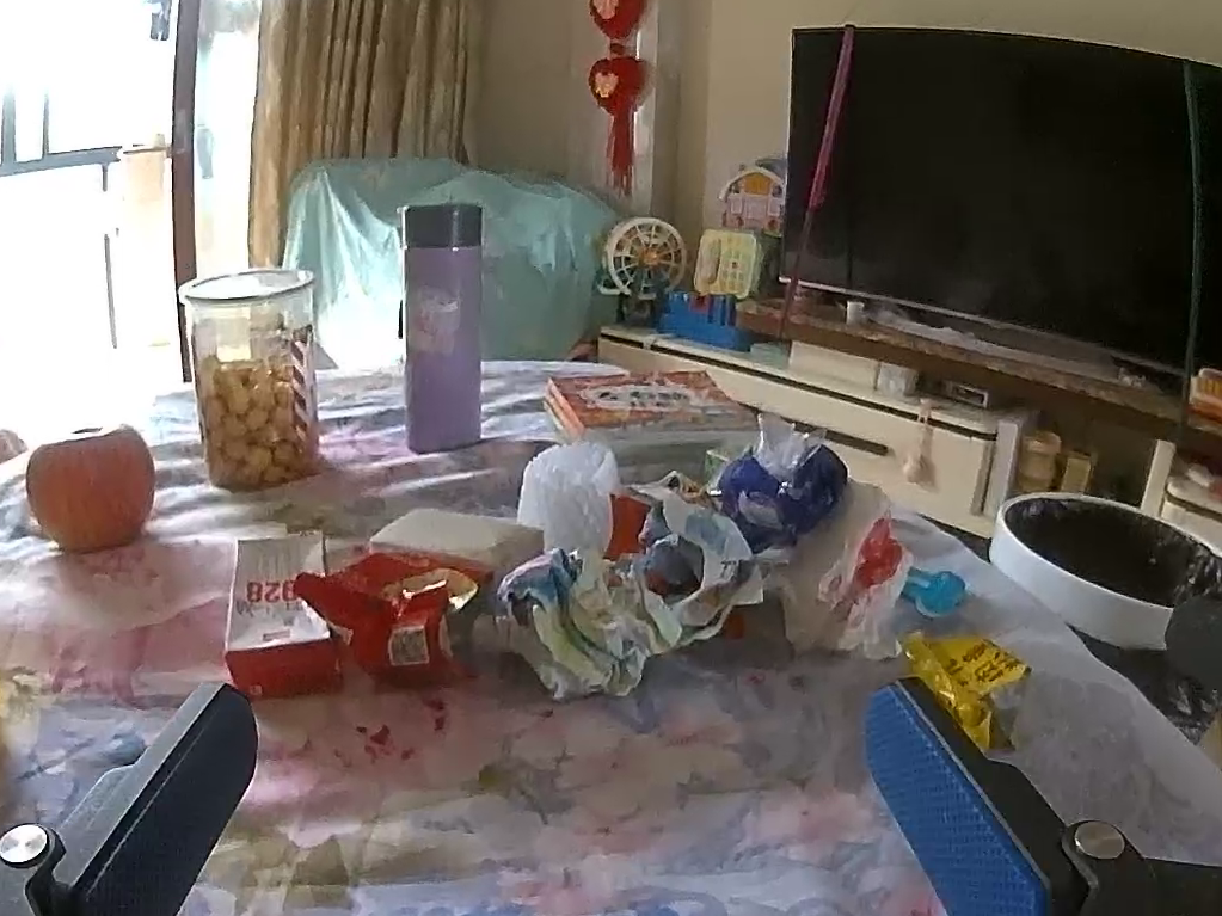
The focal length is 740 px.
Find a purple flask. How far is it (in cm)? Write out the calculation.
Pixel: (440, 325)
Endpoints: (400, 328), (480, 328)
Apparent size = 480 - 400 = 80 px
Actual size ≈ 6.2 cm
Distance = focal length · actual size / apparent size = 740 · 6.2 / 80 = 57.4 cm
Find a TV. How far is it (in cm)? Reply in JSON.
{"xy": [1018, 208], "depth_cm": 132.4}
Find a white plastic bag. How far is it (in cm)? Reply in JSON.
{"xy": [840, 577], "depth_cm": 32.8}
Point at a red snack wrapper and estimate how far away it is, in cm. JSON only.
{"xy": [398, 619], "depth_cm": 30.3}
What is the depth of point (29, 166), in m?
2.518
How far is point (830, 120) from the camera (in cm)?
154.3
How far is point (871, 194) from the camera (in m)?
1.568
